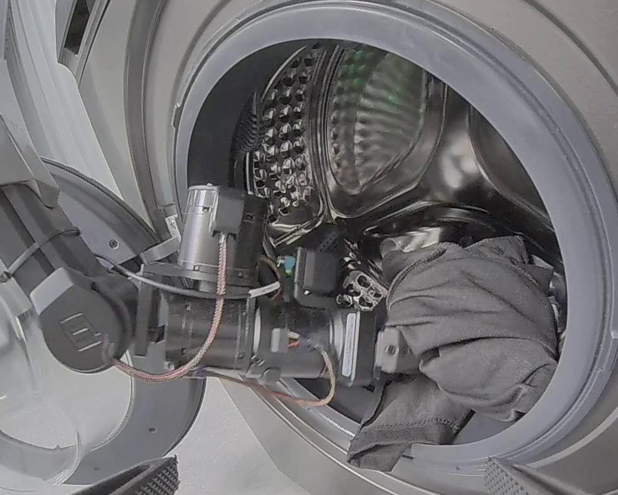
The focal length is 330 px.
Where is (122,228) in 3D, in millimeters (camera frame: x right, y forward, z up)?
(-183, 302, 22)

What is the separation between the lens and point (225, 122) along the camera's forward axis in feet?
0.79

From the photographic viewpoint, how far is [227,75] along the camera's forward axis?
0.576 feet

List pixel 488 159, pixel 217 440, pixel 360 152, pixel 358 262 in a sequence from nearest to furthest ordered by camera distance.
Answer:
pixel 488 159 < pixel 360 152 < pixel 358 262 < pixel 217 440

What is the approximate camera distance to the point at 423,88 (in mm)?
377

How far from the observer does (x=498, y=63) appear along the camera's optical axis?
0.09m

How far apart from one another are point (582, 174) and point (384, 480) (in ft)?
1.04

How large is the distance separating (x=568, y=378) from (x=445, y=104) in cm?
33.5

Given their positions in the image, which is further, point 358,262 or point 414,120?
point 358,262

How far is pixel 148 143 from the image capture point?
289 millimetres

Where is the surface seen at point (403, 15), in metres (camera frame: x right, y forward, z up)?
(0.032, 0.102, 0.082)

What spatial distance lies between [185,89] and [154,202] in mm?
166

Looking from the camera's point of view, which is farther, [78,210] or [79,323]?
[78,210]

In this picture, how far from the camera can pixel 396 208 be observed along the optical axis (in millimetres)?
490

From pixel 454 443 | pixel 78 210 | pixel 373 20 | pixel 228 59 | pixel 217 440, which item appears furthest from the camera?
pixel 217 440

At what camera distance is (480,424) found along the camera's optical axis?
0.19m

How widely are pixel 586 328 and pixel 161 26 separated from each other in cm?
29.3

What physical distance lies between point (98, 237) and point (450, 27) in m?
0.33

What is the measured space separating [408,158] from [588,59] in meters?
0.36

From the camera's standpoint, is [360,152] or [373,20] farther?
[360,152]

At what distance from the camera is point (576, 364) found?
4.25 inches

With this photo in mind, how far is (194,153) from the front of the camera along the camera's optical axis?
24.1 cm

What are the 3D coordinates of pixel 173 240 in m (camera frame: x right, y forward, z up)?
(-0.141, 0.331, 0.009)
